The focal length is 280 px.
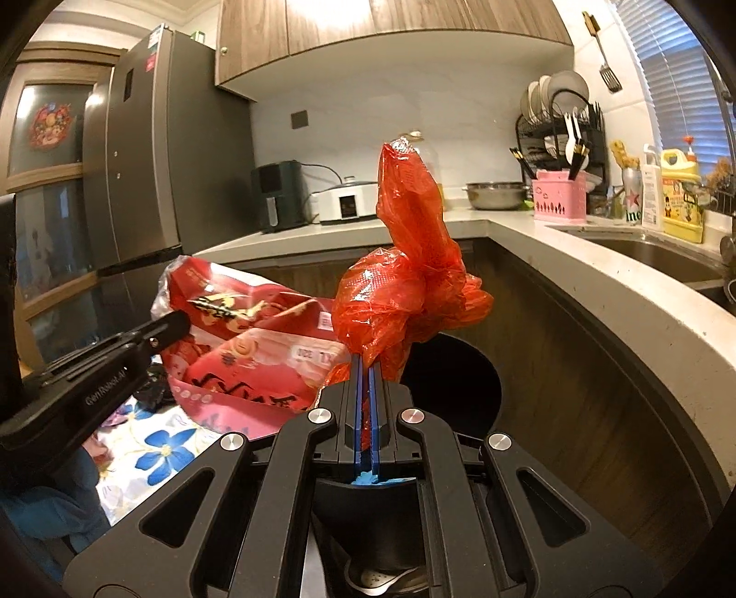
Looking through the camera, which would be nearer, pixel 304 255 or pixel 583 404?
pixel 583 404

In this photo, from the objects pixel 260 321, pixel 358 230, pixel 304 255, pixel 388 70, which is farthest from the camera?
pixel 388 70

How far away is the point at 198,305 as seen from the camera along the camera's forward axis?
160 millimetres

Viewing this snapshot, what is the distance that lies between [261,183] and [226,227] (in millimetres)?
243

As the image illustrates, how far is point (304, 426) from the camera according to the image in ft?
0.247

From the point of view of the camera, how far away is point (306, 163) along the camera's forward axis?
1238 millimetres

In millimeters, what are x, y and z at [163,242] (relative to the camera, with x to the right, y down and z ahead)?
(-667, -167, 745)

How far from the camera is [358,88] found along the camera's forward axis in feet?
3.535

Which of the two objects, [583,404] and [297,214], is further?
[297,214]

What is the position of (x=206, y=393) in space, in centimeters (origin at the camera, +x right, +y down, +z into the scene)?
(-9.7, 6.2, 14.5)

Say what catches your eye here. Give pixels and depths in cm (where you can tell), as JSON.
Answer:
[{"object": "black trash bin", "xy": [460, 382], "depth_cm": 29.4}, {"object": "knotted red plastic bag", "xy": [405, 295], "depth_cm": 12.5}, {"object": "snack bag", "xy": [249, 350], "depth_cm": 15.2}, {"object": "curved kitchen counter", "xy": [621, 295]}]

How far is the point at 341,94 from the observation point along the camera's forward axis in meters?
1.102

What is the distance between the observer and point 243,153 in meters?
1.163

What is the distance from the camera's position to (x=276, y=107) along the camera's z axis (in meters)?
1.164

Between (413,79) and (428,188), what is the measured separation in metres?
1.327

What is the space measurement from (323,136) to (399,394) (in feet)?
4.457

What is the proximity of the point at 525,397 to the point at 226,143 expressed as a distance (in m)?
1.406

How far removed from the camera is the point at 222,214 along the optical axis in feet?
3.404
